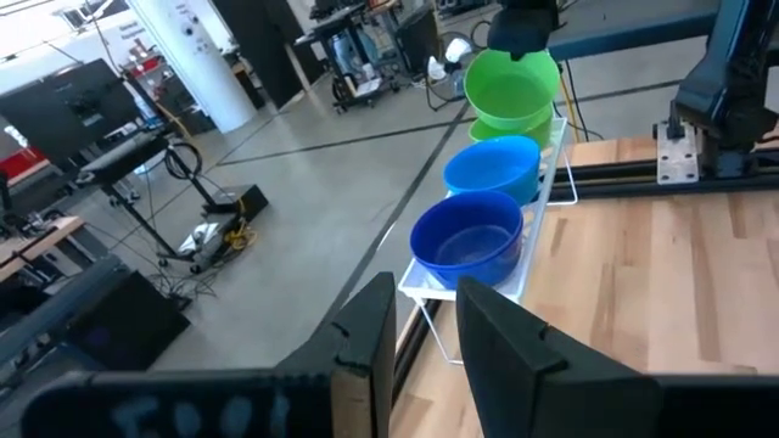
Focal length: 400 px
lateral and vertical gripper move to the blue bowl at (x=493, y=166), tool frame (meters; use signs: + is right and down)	0.123, 0.054
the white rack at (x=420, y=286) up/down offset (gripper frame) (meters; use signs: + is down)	0.153
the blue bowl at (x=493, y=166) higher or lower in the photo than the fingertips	higher
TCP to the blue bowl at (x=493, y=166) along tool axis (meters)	0.427
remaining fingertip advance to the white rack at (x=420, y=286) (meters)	0.278
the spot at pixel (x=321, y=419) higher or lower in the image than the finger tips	lower
